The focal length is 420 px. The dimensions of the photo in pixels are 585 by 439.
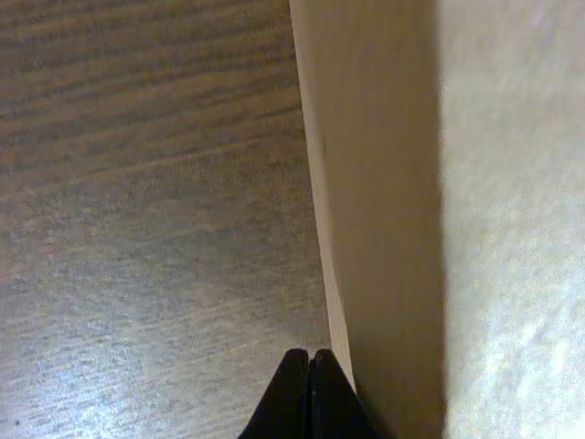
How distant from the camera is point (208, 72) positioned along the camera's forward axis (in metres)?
0.13

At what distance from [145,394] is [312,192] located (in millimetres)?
99

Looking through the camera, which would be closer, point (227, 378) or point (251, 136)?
point (251, 136)

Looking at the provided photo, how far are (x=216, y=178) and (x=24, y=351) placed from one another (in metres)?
0.09

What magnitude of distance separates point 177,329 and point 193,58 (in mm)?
92

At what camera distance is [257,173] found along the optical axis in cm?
13.7

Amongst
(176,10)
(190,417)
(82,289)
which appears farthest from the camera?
(190,417)

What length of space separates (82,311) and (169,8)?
10.2 centimetres

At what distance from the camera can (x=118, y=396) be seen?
0.16 metres

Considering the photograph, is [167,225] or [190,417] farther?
[190,417]

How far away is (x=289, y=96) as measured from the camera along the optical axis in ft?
0.43

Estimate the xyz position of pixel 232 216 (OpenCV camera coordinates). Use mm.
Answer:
(-20, -1, 141)

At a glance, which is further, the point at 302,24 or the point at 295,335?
the point at 295,335

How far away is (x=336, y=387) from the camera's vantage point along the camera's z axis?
7.2 cm

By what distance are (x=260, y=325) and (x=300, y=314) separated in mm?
15

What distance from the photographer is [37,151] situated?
12.9 cm

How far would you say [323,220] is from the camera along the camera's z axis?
0.14 meters

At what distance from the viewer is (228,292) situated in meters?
0.15

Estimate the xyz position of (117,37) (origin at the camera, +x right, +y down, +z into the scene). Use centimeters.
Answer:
(-5.0, -5.2, 12.1)

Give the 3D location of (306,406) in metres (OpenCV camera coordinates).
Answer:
(0.003, 0.033, 0.073)

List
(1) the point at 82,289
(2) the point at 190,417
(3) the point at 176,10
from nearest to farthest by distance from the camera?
(3) the point at 176,10, (1) the point at 82,289, (2) the point at 190,417

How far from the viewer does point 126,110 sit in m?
0.13

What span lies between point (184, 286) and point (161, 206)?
0.096 feet
